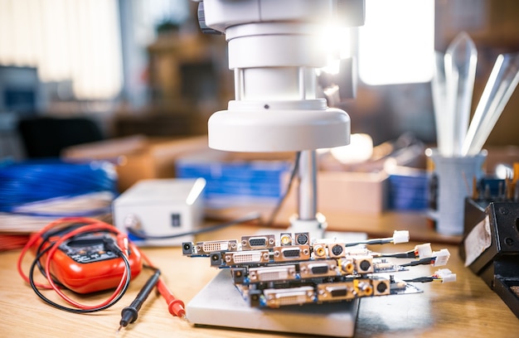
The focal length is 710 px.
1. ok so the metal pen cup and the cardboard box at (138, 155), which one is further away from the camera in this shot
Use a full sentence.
Between the cardboard box at (138, 155) and the metal pen cup, the one that lies farther from the camera is the cardboard box.
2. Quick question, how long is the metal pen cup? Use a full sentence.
The longest side of the metal pen cup is approximately 4.0 inches.
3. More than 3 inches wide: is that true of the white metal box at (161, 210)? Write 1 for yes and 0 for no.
1
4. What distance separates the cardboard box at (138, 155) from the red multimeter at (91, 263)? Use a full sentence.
The distance from the cardboard box at (138, 155) to the red multimeter at (91, 263) is 19.7 inches.
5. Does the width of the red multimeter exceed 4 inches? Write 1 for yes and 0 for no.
0
